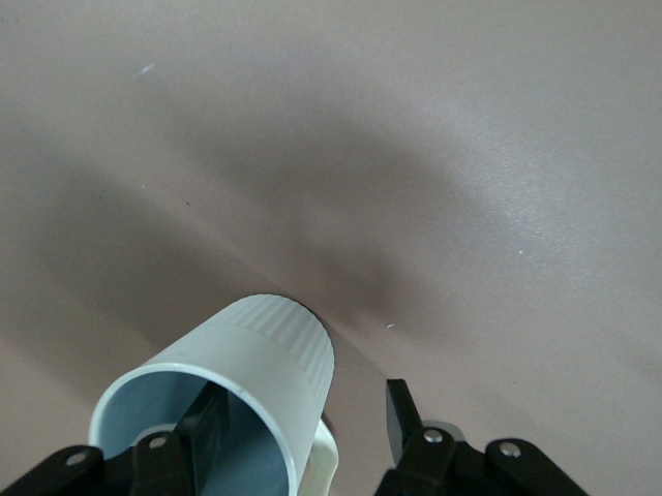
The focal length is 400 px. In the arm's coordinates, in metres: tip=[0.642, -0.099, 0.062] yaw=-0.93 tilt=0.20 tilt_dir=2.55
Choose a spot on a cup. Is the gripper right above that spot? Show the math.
Cup: pixel (263, 348)
Spot straight below the gripper: (307, 395)
Error right in the picture ~ -0.018 m
Error up in the picture ~ 0.020 m
Picture right, in the arm's axes = (cos(yaw), sin(yaw)) = (cos(-0.93), sin(-0.93)) = (0.598, -0.802)
Picture up, in the arm's axes = (-sin(yaw), cos(yaw)) = (0.802, 0.598)
Move = error right * picture right + error up * picture up = -0.018 * (0.598, -0.802) + 0.020 * (0.802, 0.598) = (0.005, 0.026) m
New position = tip + move = (0.642, -0.099) + (0.005, 0.026) = (0.647, -0.073) m
Distance to move = sqrt(0.005**2 + 0.026**2) = 0.026 m
Lined up (within 0.02 m)? 0.026 >= 0.02, so no
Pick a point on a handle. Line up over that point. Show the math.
Handle: pixel (323, 460)
Spot straight below the gripper: (307, 395)
Error right in the picture ~ -0.007 m (measured parallel to the ground, though from here the point appears right of the landing spot)
Error up in the picture ~ -0.077 m
Picture right, in the arm's axes = (cos(yaw), sin(yaw)) = (cos(-0.93), sin(-0.93)) = (0.598, -0.802)
Picture up, in the arm's axes = (-sin(yaw), cos(yaw)) = (0.802, 0.598)
Move = error right * picture right + error up * picture up = -0.007 * (0.598, -0.802) + (-0.077) * (0.802, 0.598) = (-0.066, -0.040) m
New position = tip + move = (0.642, -0.099) + (-0.066, -0.040) = (0.576, -0.139) m
Distance to move = sqrt((-0.066)**2 + (-0.040)**2) = 0.077 m
Lined up to begin with (within 0.02 m)? 0.077 >= 0.02, so no
